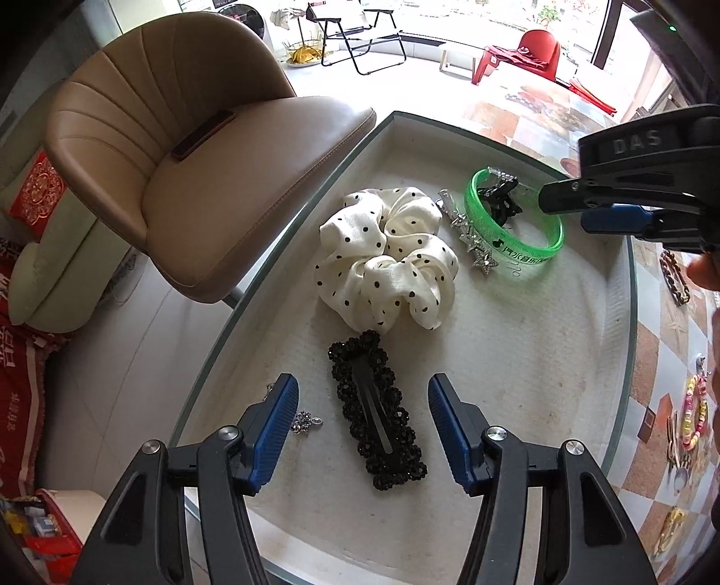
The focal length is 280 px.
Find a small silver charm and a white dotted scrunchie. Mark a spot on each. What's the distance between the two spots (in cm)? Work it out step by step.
Small silver charm: pixel (303, 419), depth ≈ 13.6 cm
White dotted scrunchie: pixel (401, 250), depth ≈ 14.1 cm
Difference in the image plane ≈ 10.2 cm
Depth difference = 14.1 − 13.6 = 0.5 cm
Straight-line distance = √(difference in the image plane² + depth difference²) = √(10.2² + 0.5²) = 10.2 cm
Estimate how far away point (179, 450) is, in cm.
6.7
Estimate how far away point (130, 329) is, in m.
0.799
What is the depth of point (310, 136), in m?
0.411
